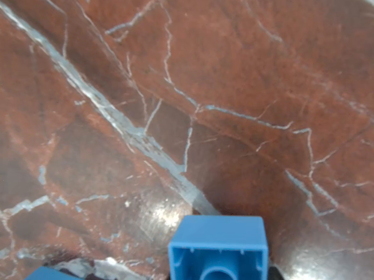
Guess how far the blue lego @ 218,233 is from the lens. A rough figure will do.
68 mm.
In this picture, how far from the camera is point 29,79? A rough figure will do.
102 mm.
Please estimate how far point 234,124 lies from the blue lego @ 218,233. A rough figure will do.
38 mm.
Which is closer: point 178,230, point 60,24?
Point 178,230.
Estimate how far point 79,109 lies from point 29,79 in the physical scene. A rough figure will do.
23 mm.
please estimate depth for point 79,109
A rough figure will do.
99 mm.
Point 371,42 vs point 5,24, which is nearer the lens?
Point 371,42.
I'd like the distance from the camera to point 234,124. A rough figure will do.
83 mm.
